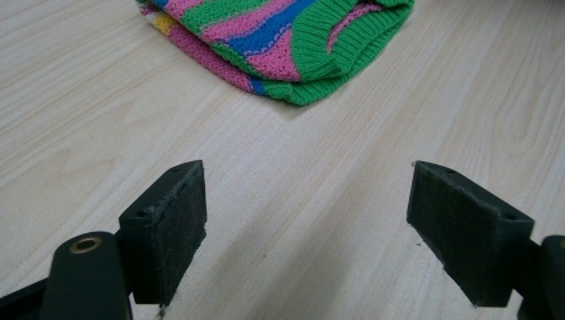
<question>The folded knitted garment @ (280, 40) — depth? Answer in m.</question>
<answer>Close to 0.170m.</answer>
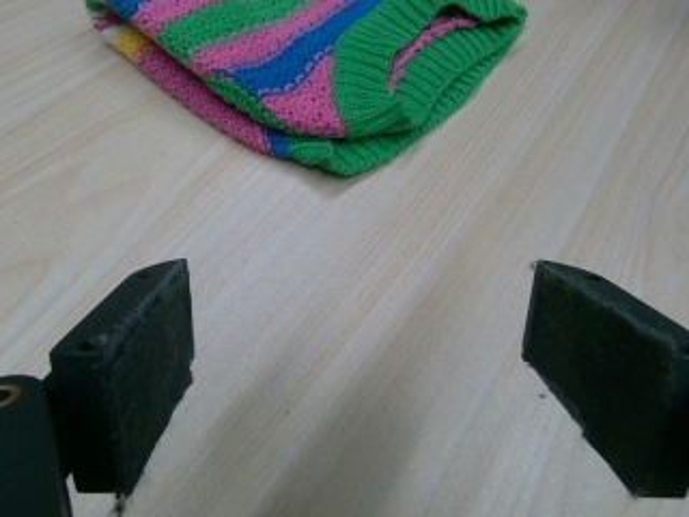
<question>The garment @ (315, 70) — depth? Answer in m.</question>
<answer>Close to 0.174m.</answer>
